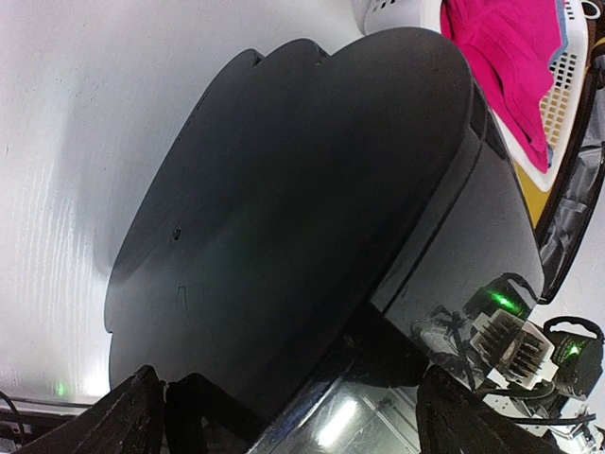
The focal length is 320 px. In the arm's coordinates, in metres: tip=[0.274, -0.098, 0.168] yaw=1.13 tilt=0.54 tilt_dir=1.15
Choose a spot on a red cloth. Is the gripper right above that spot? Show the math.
Red cloth: at (509, 38)
Where the gripper would land: (174, 213)
Gap right in the picture ~ 0.236 m
Gap up in the picture ~ 0.141 m
Picture right, in the arm's axes = (cos(yaw), sin(yaw)) = (cos(1.13), sin(1.13)) = (0.427, 0.904)
Picture up, in the arm's axes = (-sin(yaw), cos(yaw)) = (-0.904, 0.427)
Move = gap right * picture right + gap up * picture up = 0.236 * (0.427, 0.904) + 0.141 * (-0.904, 0.427) = (-0.027, 0.274) m
Target = tip + move = (0.274, -0.098) + (-0.027, 0.274) = (0.247, 0.176) m
Length of the move = sqrt((-0.027)**2 + 0.274**2) = 0.275 m
Lined up (within 0.02 m)? 0.275 >= 0.02, so no
